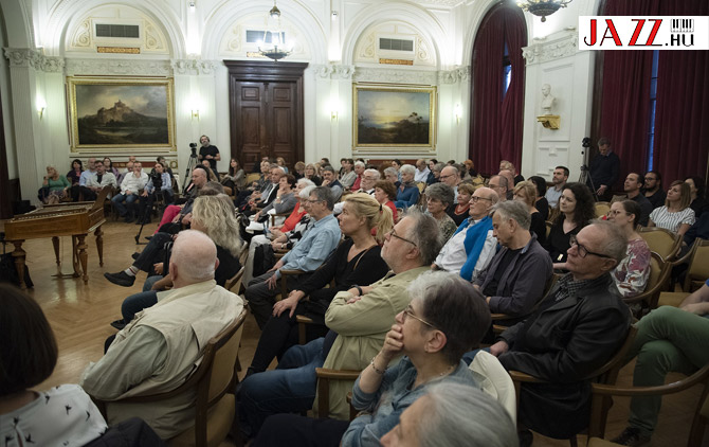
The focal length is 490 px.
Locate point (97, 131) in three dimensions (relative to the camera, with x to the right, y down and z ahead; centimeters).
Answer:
(-676, -241, 1300)

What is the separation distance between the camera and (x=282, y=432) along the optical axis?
6.21 ft

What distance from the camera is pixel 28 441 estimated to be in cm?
133

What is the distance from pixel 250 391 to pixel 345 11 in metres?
13.1

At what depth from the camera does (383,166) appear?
1412 centimetres

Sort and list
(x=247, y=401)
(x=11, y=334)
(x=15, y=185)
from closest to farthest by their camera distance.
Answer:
1. (x=11, y=334)
2. (x=247, y=401)
3. (x=15, y=185)

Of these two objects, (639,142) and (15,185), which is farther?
(15,185)

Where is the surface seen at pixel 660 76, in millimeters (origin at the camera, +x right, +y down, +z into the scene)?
(4859, -2325, 7824)

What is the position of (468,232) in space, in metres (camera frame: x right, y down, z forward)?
(0.89, 0.07, 3.86)

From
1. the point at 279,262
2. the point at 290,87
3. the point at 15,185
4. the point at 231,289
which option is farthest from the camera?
the point at 290,87

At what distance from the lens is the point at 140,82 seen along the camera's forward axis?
13.0 meters

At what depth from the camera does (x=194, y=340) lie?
2.16 meters

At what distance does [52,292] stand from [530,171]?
30.7ft

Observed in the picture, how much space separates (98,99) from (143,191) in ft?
10.5

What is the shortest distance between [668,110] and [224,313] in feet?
26.1

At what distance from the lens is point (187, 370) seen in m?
2.10

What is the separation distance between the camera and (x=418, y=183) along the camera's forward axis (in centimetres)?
991

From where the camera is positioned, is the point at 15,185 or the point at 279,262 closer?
the point at 279,262

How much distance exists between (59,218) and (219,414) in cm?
461

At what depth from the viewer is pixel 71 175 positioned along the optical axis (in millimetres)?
12297

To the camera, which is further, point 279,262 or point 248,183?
point 248,183

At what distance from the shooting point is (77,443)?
1447 millimetres

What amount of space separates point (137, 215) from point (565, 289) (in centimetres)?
1104
